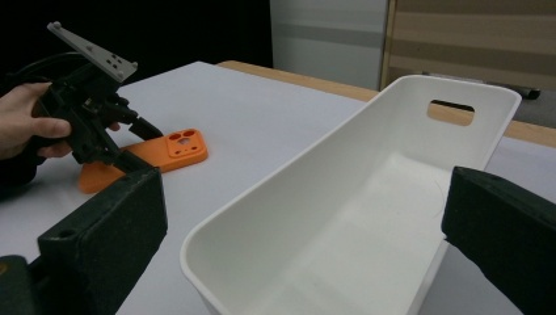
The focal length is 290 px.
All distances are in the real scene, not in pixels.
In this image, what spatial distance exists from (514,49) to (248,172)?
1.28 meters

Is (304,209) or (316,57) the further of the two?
(316,57)

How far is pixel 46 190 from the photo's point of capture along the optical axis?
1.100 ft

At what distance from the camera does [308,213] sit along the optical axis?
221mm

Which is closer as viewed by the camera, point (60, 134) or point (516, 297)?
point (516, 297)

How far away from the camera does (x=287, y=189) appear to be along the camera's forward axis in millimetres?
188

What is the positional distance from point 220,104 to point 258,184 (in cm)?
36.5

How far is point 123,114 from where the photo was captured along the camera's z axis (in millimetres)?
365

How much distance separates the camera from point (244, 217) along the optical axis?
16.4 cm

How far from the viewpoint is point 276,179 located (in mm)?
175

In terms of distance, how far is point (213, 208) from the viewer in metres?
0.29

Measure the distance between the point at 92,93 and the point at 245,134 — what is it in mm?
188

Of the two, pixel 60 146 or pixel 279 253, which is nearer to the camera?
pixel 279 253

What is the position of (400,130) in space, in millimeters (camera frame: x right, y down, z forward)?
(133, -29, 308)

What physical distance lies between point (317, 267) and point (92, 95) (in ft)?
0.95

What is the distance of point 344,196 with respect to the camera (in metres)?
0.26

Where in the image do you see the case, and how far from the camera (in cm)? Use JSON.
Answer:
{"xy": [177, 148], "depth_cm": 36.3}

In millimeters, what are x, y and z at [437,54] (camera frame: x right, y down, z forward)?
(710, -456, 1257)
